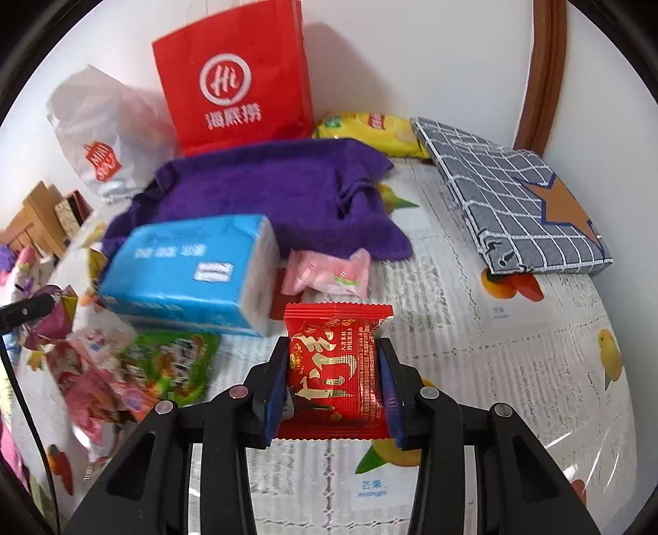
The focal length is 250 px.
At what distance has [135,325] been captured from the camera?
19.4 centimetres

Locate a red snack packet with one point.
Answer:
(337, 324)

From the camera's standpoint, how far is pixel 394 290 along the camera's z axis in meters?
0.21

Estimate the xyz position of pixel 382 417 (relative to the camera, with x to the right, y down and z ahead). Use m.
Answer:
(0.020, 0.056, 0.091)

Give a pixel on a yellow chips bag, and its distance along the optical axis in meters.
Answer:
(370, 127), 0.354 meters

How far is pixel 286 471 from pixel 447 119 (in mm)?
585

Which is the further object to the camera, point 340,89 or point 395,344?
point 340,89

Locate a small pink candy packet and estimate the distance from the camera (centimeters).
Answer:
[329, 273], 19.3 centimeters

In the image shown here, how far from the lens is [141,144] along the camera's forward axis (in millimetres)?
297

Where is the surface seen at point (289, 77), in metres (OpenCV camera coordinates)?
(-0.062, -0.277, 0.261)

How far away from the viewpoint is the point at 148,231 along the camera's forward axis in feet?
0.61

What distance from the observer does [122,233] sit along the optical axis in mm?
255

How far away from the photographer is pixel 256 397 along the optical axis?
0.07 meters

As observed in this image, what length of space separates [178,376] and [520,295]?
0.30 metres

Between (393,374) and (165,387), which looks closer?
(393,374)

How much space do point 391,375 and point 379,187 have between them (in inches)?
10.44

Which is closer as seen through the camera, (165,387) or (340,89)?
(165,387)

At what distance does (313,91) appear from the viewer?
1.225 ft

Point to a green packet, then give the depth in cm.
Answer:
[172, 362], 14.1 cm

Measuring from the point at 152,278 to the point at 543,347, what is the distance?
0.33 meters

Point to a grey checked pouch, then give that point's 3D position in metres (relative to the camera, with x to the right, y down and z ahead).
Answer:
(513, 197), at (0.247, -0.113, 0.272)

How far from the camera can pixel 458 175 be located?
0.26 meters
